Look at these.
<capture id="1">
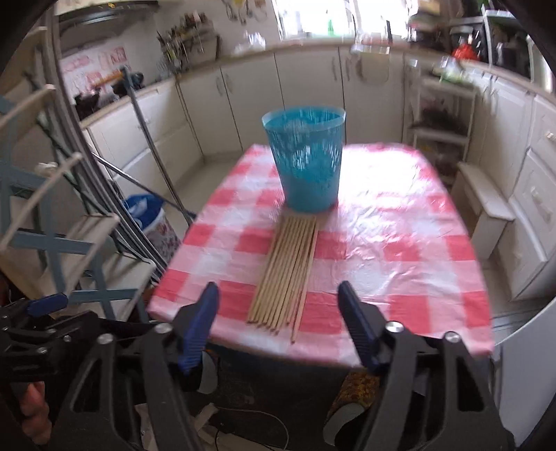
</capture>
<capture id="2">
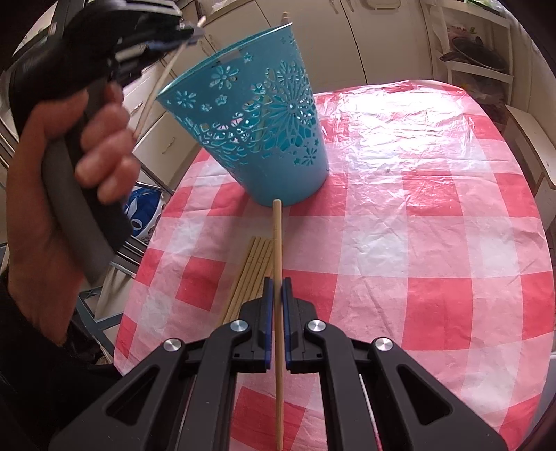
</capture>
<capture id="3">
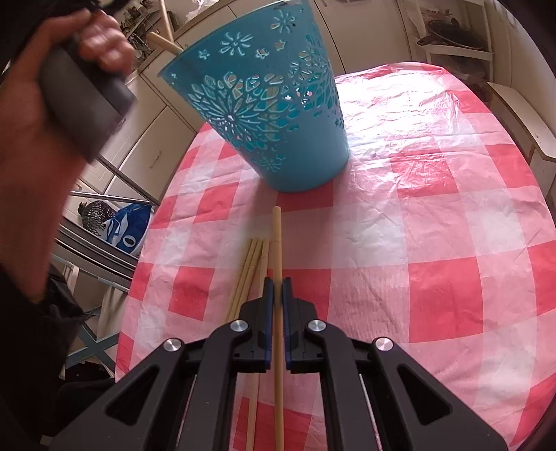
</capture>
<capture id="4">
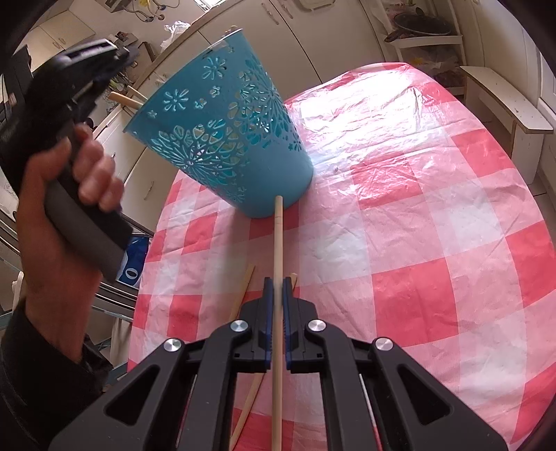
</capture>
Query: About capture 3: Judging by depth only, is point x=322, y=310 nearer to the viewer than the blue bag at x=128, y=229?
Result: yes
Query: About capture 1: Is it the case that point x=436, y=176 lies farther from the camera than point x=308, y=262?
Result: yes
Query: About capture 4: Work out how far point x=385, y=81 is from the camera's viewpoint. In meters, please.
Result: 0.220
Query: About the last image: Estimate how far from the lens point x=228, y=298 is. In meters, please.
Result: 0.196
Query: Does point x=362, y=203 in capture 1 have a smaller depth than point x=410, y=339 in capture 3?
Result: no
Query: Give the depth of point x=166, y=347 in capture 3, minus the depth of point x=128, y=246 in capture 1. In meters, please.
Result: -0.432
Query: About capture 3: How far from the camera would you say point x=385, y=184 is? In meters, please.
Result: 0.164
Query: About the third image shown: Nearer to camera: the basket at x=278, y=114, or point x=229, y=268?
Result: basket at x=278, y=114
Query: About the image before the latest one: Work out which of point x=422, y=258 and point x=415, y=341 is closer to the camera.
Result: point x=415, y=341
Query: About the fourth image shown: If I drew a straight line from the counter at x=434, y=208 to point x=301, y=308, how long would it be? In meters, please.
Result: 0.128
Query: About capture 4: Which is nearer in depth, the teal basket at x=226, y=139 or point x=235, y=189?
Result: teal basket at x=226, y=139
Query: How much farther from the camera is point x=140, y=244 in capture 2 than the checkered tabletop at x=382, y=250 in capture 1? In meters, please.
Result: 0.306
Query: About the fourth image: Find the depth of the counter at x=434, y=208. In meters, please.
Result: 0.132
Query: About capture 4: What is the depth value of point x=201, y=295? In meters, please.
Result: 0.216
